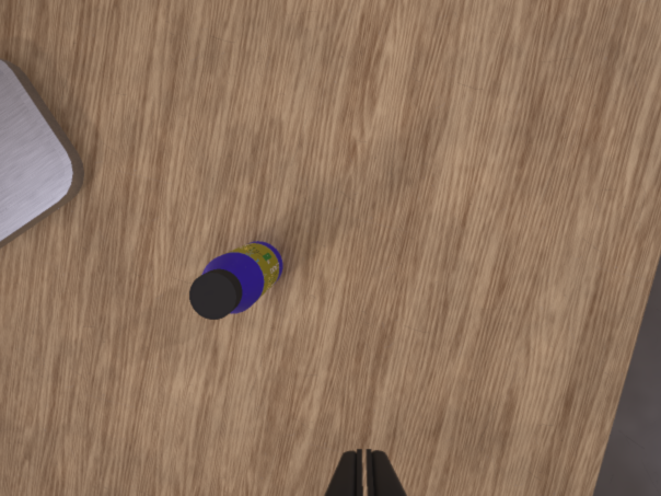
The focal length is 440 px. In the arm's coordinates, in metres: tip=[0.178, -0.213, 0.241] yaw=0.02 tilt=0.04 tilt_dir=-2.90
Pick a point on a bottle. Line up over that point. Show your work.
Bottle: at (235, 280)
Spot straight below the gripper: (370, 269)
Offset right in the picture ≈ -0.085 m
Offset up in the picture ≈ 0.014 m (measured parallel to the ground, though from here the point appears below the landing spot)
Picture right, in the arm's axes = (cos(yaw), sin(yaw)) = (cos(0.02), sin(0.02)) = (1.000, 0.020)
Picture up, in the arm's axes = (-sin(yaw), cos(yaw)) = (-0.020, 1.000)
Move = offset right × picture right + offset up × picture up = -0.085 × (1.000, 0.020) + 0.014 × (-0.020, 1.000) = (-0.085, 0.012) m
Goal = tip + move = (0.178, -0.213) + (-0.085, 0.012) = (0.093, -0.201) m
Distance to move = √((-0.085)² + 0.012²) = 0.086 m
Lined up already (within 0.02 m)? 0.086 ≥ 0.02, so no
